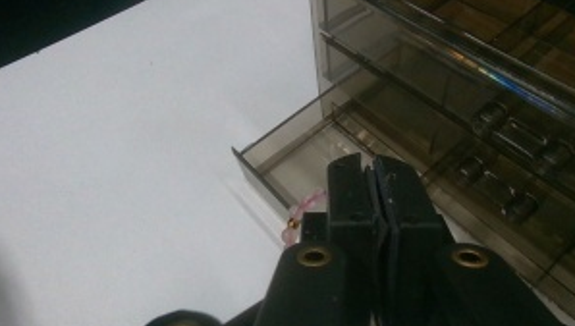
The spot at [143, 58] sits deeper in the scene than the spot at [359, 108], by 10.2 cm.
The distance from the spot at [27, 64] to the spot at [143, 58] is 9.4 cm.
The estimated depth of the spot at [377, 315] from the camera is 8.3 cm.
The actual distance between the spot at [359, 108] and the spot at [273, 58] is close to 10.7 cm.
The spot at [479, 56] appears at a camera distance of 14.4 cm.
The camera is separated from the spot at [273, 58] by 31.3 cm.
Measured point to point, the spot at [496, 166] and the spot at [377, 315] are 11.0 cm apart.
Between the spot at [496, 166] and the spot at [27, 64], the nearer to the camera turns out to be the spot at [496, 166].
